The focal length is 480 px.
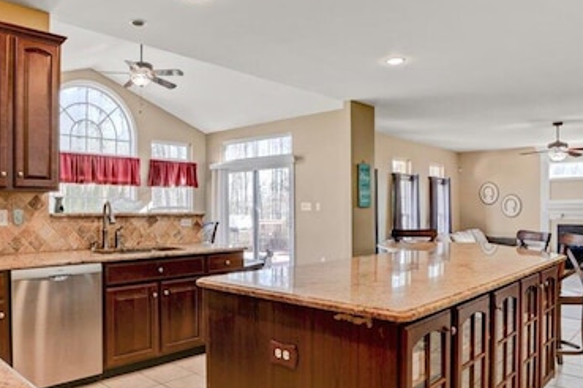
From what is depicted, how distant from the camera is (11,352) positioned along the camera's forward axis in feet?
9.01

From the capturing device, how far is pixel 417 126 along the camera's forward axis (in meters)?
8.28

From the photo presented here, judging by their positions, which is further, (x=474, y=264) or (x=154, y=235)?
(x=154, y=235)

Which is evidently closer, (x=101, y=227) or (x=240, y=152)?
(x=101, y=227)

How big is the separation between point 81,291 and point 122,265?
33cm

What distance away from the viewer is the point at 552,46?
4.24m

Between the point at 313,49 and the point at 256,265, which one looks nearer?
the point at 313,49

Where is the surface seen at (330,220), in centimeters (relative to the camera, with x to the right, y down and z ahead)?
(52, 36, 672)

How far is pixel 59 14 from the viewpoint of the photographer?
332cm

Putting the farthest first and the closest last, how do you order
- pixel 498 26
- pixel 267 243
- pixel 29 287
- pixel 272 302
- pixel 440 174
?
1. pixel 440 174
2. pixel 267 243
3. pixel 498 26
4. pixel 29 287
5. pixel 272 302

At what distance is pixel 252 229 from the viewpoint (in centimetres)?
811

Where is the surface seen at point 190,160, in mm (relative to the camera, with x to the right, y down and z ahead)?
(-1853, -612, 8586)

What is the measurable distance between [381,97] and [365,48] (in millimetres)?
1966

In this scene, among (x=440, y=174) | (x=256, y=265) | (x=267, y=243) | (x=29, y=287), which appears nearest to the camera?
(x=29, y=287)

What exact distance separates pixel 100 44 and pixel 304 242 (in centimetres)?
387

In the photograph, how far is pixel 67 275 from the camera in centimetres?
297

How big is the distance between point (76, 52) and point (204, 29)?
11.2ft

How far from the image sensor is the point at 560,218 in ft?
34.5

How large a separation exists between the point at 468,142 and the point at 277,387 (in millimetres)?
9365

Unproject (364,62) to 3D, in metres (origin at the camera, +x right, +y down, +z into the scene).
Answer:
(0.66, -1.23, 4.59)

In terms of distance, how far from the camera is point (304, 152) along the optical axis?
712 cm

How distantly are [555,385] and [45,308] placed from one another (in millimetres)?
3467

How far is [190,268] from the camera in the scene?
3726 mm
